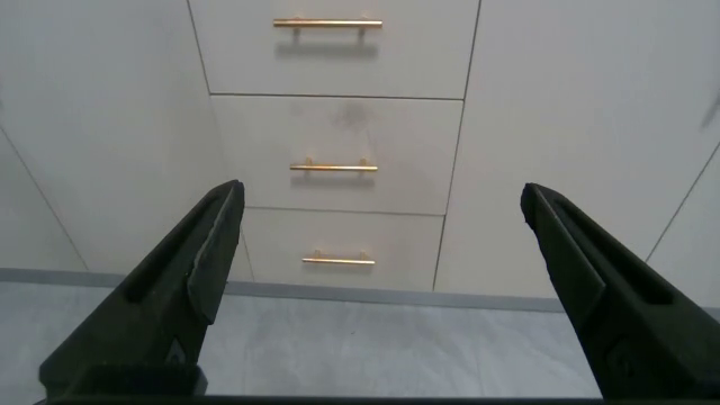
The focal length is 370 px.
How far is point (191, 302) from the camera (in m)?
0.086
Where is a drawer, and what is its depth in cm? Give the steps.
Location: (403, 60)
Opposite edges: (200, 49), (470, 49)
Size in pixels = 470 − 200 = 270 px
Actual size ≈ 39.2 cm
Distance from the camera = focal length × actual size ÷ size in pixels = 370 × 39.2 ÷ 270 = 53.7 cm
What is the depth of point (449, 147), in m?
0.614
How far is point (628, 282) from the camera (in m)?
0.082
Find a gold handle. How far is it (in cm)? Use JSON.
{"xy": [313, 168], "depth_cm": 64.7}
